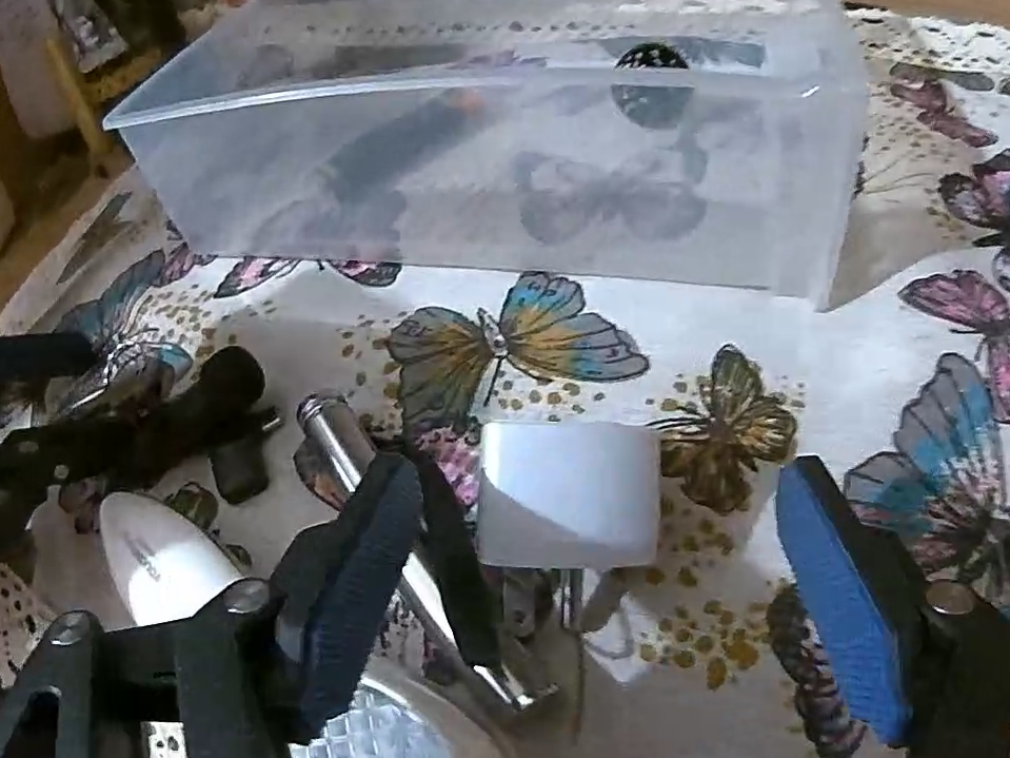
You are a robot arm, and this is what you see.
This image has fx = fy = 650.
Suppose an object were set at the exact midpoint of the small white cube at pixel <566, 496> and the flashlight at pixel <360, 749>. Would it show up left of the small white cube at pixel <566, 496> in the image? Yes.
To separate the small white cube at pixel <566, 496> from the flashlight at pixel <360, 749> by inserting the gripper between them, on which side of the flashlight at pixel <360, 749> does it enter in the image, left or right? Right.
